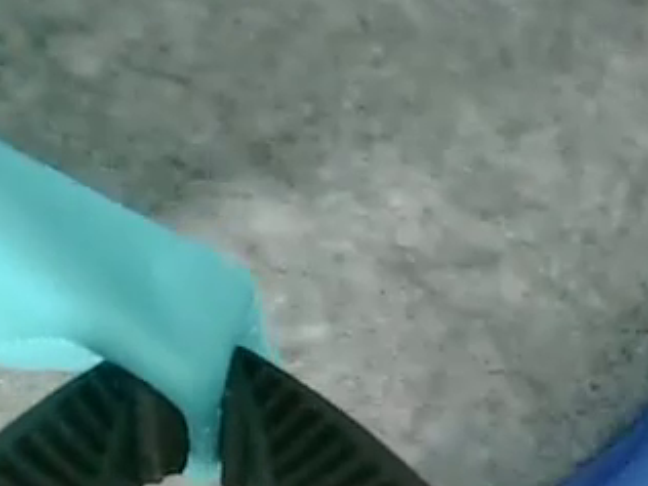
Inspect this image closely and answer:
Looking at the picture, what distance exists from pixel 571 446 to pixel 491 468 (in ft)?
0.062

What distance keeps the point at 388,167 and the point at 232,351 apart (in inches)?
2.74

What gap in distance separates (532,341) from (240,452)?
0.344ft

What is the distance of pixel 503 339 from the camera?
20.8cm

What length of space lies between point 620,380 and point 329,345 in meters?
0.067

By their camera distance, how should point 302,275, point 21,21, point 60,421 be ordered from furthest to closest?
point 302,275 → point 21,21 → point 60,421

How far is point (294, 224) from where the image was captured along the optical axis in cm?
19.4

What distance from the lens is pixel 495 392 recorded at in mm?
212

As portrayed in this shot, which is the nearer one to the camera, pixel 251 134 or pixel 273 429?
pixel 273 429

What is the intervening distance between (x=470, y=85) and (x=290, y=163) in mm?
40

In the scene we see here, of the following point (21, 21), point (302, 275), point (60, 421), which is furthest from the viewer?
point (302, 275)

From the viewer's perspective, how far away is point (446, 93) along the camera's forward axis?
0.619ft

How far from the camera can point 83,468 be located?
104 mm

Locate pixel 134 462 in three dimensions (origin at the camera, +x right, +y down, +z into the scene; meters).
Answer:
(-0.024, 0.028, 0.116)

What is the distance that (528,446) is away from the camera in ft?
0.713

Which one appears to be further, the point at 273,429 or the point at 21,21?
the point at 21,21

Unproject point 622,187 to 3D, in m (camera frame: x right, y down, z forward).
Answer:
(0.063, -0.012, 0.199)

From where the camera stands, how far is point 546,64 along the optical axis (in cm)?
18.9

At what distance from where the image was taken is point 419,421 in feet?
0.697

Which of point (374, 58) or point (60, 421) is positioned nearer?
point (60, 421)

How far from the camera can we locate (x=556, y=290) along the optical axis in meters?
0.205

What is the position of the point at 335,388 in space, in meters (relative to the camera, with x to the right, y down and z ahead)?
(0.002, 0.032, 0.208)

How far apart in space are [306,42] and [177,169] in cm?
3.7
